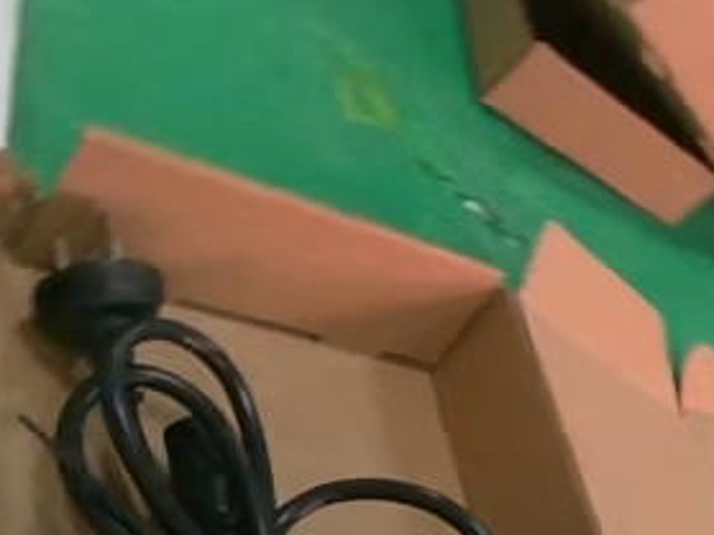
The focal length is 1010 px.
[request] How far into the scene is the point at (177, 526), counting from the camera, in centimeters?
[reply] From the lens, the point at (177, 526) is about 27.3 cm away.
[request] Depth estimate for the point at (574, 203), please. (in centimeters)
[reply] The point at (574, 203) is at a depth of 61.4 cm.
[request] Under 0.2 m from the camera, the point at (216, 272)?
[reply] no
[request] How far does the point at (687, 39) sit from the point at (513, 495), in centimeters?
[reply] The vector from the point at (513, 495) to the point at (687, 39) has a length of 31.1 cm.
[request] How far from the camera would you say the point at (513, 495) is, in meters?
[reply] The camera is separated from the point at (513, 495) by 0.372 m.
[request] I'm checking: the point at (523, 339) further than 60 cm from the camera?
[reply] no
